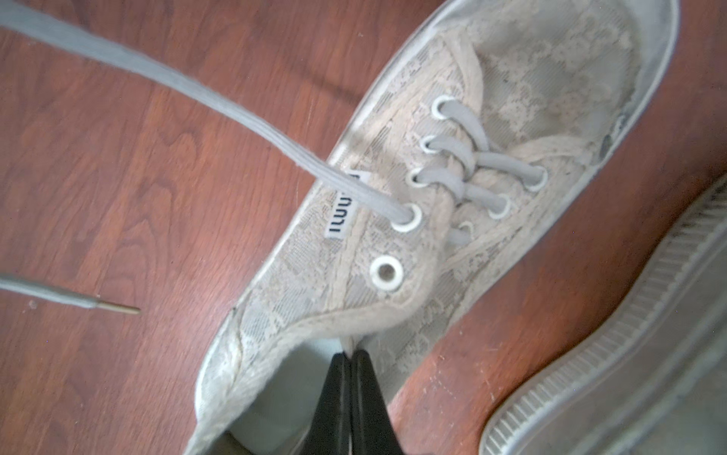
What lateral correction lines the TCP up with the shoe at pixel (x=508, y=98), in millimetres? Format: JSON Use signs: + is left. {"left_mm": -65}
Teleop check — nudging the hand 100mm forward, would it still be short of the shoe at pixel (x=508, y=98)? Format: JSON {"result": false}
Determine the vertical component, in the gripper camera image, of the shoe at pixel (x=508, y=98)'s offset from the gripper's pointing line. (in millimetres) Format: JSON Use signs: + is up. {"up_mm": 84}
